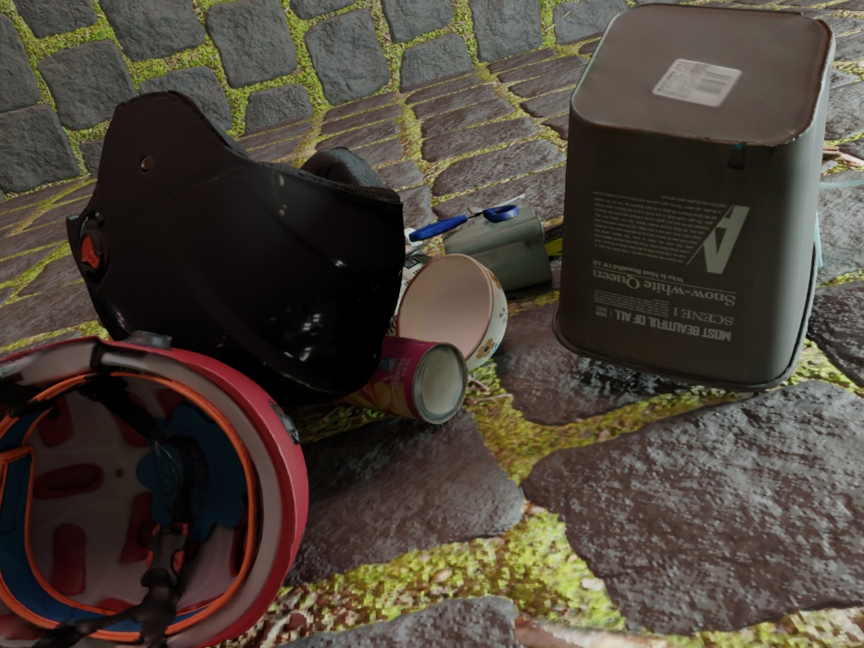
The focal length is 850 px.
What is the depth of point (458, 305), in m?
0.761
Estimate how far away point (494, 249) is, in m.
0.864
